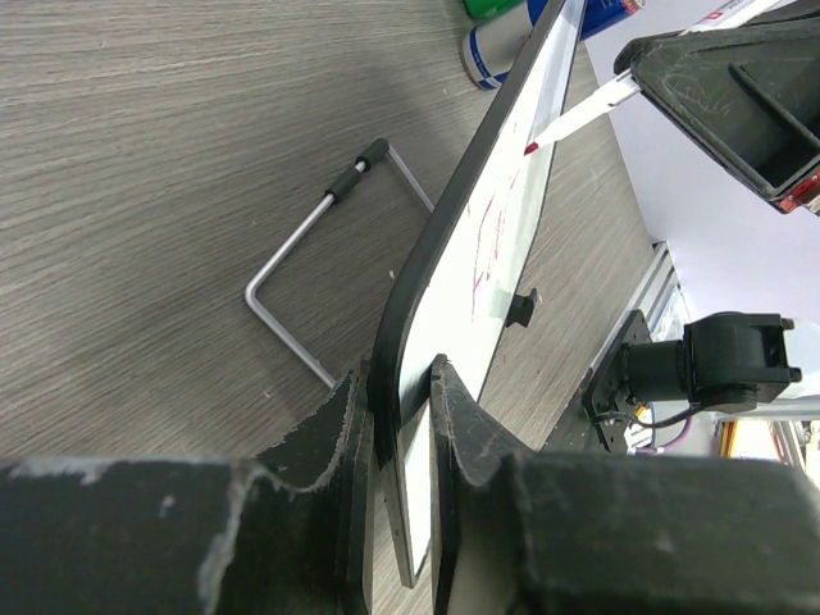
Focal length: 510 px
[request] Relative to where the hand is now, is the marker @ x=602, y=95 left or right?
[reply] right
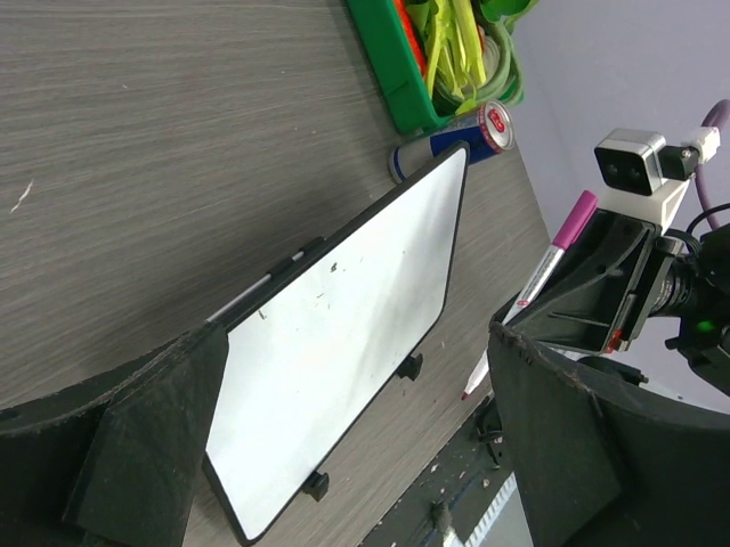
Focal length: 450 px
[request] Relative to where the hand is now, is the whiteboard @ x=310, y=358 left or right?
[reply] left
